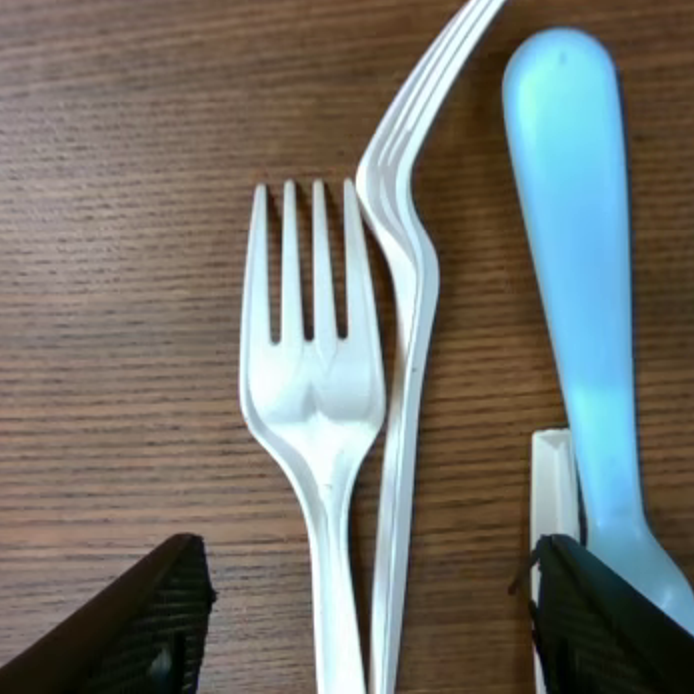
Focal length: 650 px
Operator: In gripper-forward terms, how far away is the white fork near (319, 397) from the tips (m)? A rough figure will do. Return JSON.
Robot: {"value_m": 0.04}
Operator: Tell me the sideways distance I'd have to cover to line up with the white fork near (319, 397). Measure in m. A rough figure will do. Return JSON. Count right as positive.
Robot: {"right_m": -0.01}
